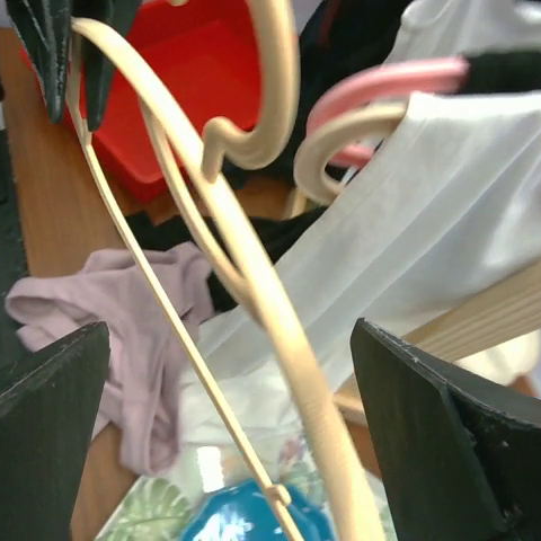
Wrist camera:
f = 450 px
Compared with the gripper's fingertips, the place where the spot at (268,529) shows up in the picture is lower.
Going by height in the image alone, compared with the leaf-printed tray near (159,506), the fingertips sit higher.
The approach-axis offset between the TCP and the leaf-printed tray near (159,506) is 1.4 inches.
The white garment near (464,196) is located 6.4 inches from the end effector's fingertips.
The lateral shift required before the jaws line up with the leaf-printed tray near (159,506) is 3.2 inches to the left.
